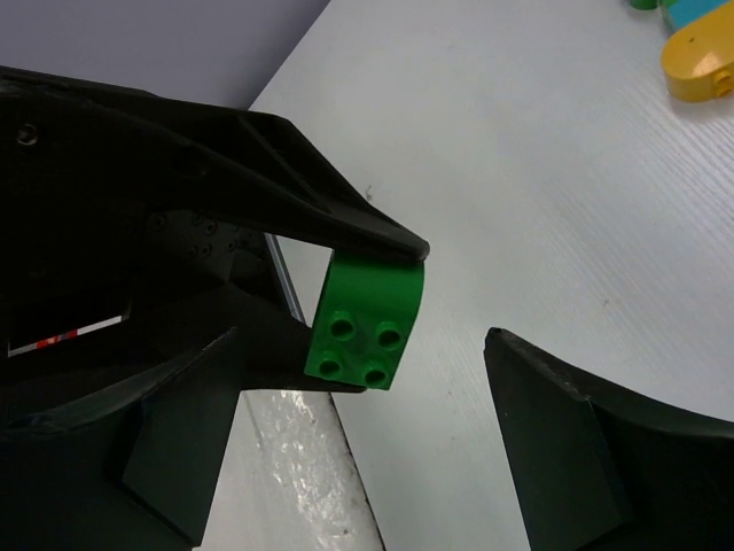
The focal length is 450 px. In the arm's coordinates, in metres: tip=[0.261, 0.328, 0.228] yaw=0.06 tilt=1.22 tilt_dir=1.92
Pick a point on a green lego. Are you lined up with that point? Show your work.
Green lego: pixel (367, 316)
Spot straight below the gripper: (363, 337)
Offset right in the picture ≈ 0.004 m
Offset up in the picture ≈ 0.006 m
Picture right, in the arm's axes = (cos(yaw), sin(yaw)) = (cos(0.06), sin(0.06)) = (0.998, 0.060)
Picture up, in the arm's axes = (-sin(yaw), cos(yaw)) = (-0.060, 0.998)
Move = offset right × picture right + offset up × picture up = 0.004 × (0.998, 0.060) + 0.006 × (-0.060, 0.998) = (0.004, 0.006) m
New position = tip + move = (0.261, 0.328) + (0.004, 0.006) = (0.265, 0.334) m
Length of the move = √(0.004² + 0.006²) = 0.007 m
Lined up (within 0.02 m)? 0.007 < 0.02, so yes
